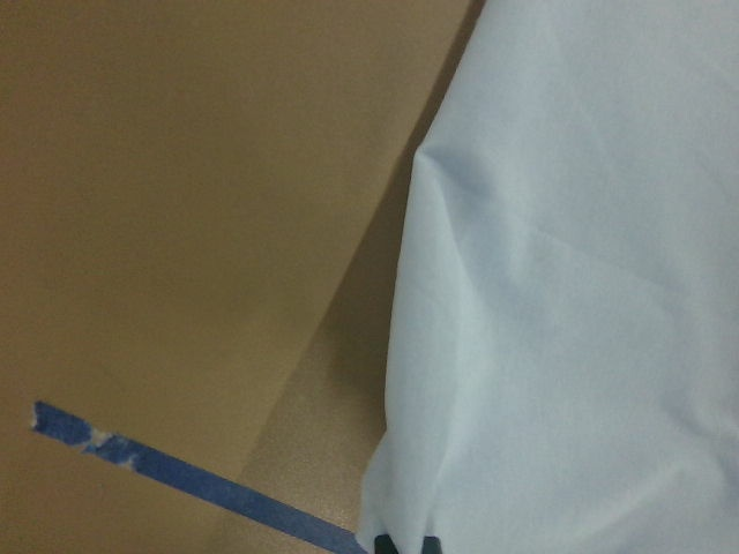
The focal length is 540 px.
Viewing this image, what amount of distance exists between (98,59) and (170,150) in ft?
0.109

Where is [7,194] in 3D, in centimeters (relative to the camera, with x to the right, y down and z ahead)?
(-11.0, -2.6, 16.3)

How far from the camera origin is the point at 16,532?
0.177 metres

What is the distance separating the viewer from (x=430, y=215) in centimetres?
18.5

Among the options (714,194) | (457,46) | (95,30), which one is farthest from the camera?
(714,194)

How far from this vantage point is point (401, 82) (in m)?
0.180

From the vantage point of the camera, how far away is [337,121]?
17.8 cm

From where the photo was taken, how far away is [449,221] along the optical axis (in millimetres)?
187

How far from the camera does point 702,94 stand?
0.659 feet

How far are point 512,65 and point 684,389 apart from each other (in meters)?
0.143

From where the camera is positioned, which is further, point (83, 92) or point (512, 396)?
point (512, 396)

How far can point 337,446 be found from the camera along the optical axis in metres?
0.195

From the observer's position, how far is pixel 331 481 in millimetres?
196

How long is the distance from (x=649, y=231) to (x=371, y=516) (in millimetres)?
146

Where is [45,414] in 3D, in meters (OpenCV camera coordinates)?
(-0.105, 0.044, 0.174)

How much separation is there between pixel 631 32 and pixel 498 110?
0.190ft

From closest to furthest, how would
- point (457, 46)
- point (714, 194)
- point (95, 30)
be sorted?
point (95, 30) → point (457, 46) → point (714, 194)

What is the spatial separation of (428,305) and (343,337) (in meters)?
0.032

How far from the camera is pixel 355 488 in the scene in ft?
0.651

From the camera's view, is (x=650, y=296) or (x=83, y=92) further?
(x=650, y=296)

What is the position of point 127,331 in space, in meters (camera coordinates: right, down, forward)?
(-0.079, 0.017, 0.175)

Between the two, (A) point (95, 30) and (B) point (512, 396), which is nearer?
(A) point (95, 30)

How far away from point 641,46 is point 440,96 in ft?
0.255
